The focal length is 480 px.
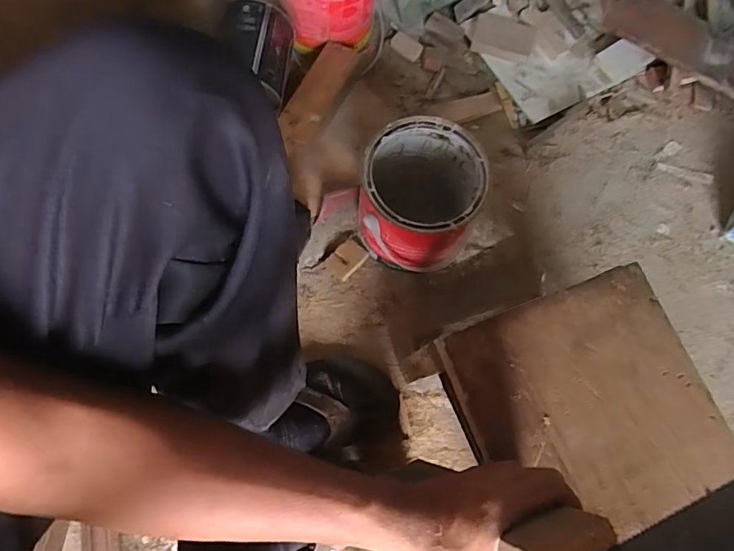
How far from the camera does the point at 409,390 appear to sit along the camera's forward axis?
648 mm

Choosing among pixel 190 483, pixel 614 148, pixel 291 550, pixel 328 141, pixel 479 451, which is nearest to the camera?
pixel 190 483

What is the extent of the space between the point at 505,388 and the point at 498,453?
0.056m

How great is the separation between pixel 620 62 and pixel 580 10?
12.2 cm

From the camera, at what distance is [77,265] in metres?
0.239

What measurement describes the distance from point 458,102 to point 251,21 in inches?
12.82

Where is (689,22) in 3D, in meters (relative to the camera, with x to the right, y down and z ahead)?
(0.543, -0.425, 0.810)

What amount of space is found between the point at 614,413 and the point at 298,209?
18.00 inches

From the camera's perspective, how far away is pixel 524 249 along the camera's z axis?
0.708 m

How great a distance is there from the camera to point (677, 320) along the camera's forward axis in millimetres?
704

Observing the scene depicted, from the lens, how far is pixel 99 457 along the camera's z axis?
25.6cm

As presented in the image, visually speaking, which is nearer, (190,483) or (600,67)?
(190,483)

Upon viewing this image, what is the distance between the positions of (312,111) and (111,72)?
508mm

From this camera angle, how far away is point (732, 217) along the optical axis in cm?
73.7

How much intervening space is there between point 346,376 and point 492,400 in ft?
0.741

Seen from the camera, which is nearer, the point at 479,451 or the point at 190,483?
the point at 190,483

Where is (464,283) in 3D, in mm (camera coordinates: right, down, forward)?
(140, 11, 686)

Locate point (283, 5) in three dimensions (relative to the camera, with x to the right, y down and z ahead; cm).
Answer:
(-12.1, -38.9, 69.3)

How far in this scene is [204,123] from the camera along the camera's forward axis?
0.214 m

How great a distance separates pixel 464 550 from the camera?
13.08 inches

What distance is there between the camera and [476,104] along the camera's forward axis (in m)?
0.755

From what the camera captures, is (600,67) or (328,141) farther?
(600,67)

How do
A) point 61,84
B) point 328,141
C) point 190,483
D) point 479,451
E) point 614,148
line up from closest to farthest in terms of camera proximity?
point 61,84
point 190,483
point 479,451
point 328,141
point 614,148
